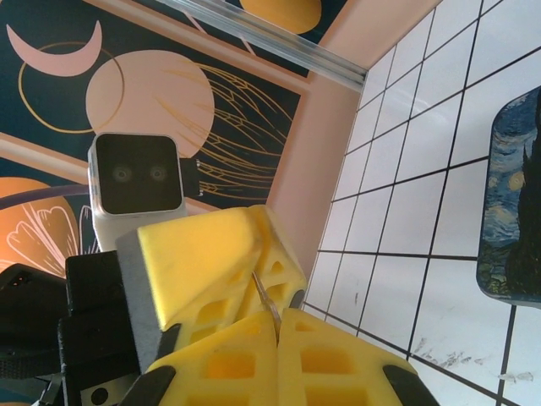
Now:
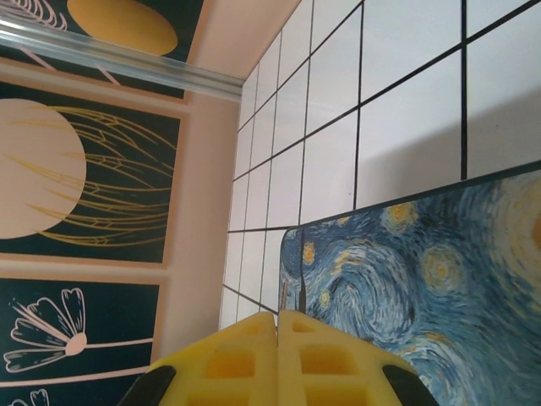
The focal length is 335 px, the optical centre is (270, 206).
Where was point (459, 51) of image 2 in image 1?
out of view
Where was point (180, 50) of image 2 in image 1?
[316, 31]
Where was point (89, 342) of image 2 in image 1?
hidden
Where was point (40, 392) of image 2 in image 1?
hidden
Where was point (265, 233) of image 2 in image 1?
[392, 189]
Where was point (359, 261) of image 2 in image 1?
out of view
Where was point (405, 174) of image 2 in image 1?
out of view
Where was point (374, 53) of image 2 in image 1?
out of view
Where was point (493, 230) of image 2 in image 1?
out of view
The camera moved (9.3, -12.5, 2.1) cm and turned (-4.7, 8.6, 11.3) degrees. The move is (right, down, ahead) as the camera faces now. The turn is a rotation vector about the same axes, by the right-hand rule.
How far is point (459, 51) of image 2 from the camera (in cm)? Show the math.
Match in image 1: out of view, so can't triangulate
Depth by eye ≈ 19.5 cm
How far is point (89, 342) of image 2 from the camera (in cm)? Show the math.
Match in image 1: hidden, so can't triangulate
Depth by eye ≈ 61.7 cm
